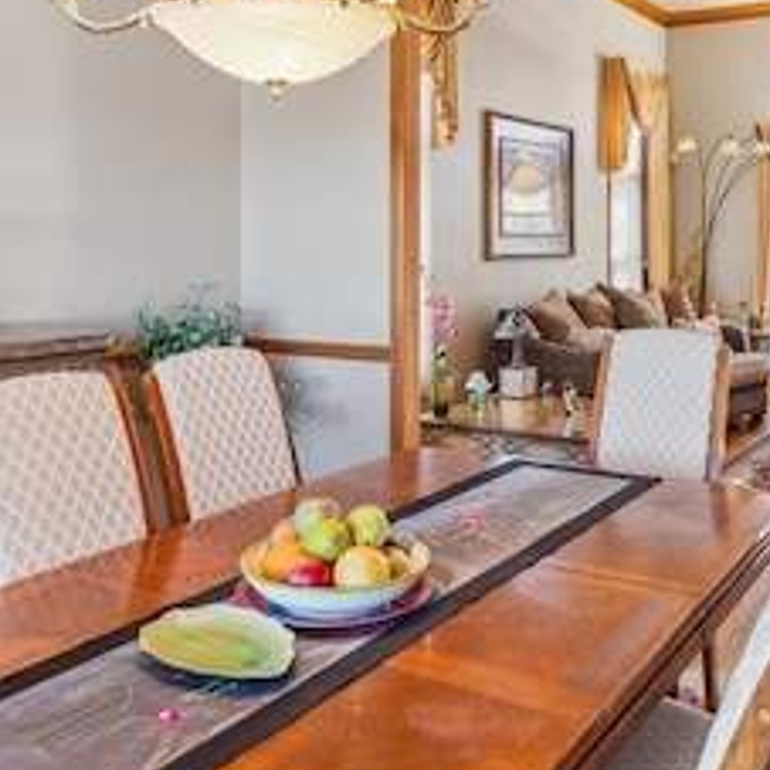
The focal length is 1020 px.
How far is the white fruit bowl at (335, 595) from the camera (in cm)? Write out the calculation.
Opposite edges: (240, 583), (428, 580)
True size ≈ 28.0 cm
Apparent size = sqrt((428 - 240)^2 + (583 - 580)^2) = 188 px
Distance from the camera = focal length * true size / apparent size = 1020 * 28.0 / 188 = 151.9 cm
